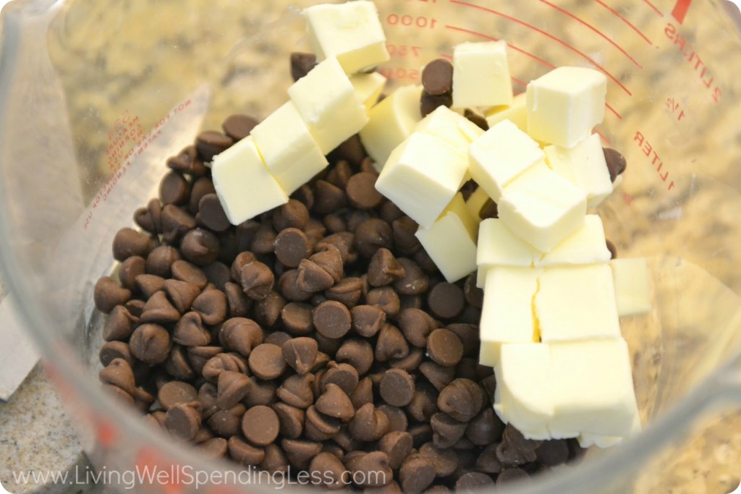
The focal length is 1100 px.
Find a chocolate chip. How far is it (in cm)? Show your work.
Position in the image: (462, 399)
Endpoints: (437, 402), (485, 397)
Apparent size = √((485 − 437)² + (402 − 397)²) = 48 px
Physical size ≈ 1.1 cm
Depth = focal length × physical size / apparent size = 1100 × 1.1 / 48 = 25.2 cm
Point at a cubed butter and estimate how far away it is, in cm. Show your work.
Position in the image: (507, 310)
Endpoints: (492, 366), (519, 267)
Apparent size = √((519 − 492)² + (366 − 267)²) = 103 px
Physical size ≈ 2.3 cm
Depth = focal length × physical size / apparent size = 1100 × 2.3 / 103 = 24.6 cm
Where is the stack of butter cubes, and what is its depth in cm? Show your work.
Position in the image: (524, 237)
Endpoints: (456, 48), (598, 444)
Apparent size = √((598 − 456)² + (444 − 48)²) = 421 px
Physical size ≈ 9.6 cm
Depth = focal length × physical size / apparent size = 1100 × 9.6 / 421 = 25.1 cm
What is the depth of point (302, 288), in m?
0.255
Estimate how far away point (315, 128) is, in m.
0.264
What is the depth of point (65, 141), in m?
0.257
